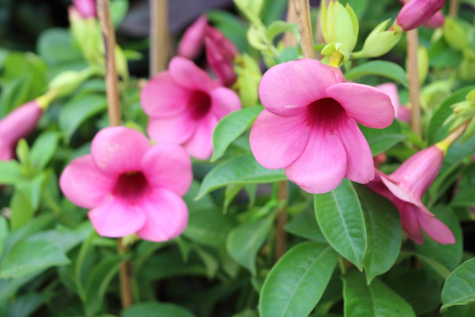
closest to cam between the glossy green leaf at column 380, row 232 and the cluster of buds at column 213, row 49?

glossy green leaf

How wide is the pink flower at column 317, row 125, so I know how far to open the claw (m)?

0.06

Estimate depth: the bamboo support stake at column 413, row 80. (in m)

0.40

